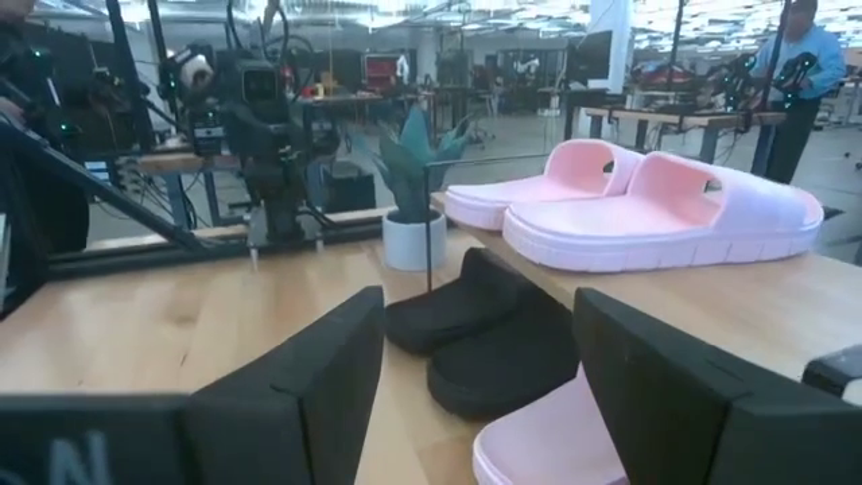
how long is the thing, the pink slide at column 671, row 227
In inches, please.
8.4 inches
Give me the range from the camera to the pink slide at column 671, row 227. In inches, please.
11.3 inches
Give me the direct distance from the pink slide at column 671, row 227 to the black slide at column 445, row 315. In inches, please.
10.0 inches
